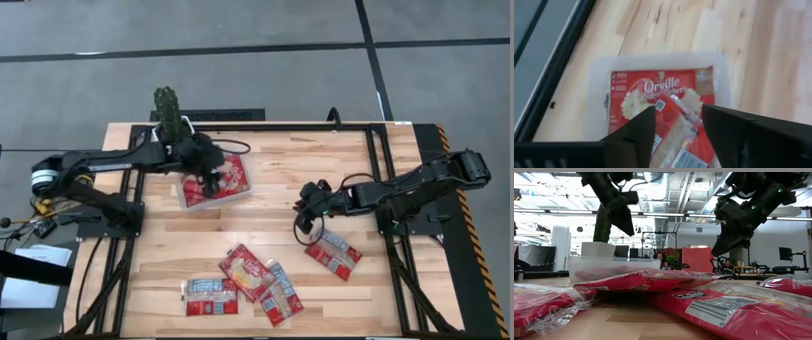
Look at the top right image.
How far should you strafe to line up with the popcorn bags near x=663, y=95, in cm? Measured left/right from the fingertips, the popcorn bags near x=663, y=95 sits 1.3 centimeters to the left.
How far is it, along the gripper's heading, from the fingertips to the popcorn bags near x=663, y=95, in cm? The forward offset of the popcorn bags near x=663, y=95 from the gripper's fingertips along the gripper's pointing direction is 9.4 centimeters.
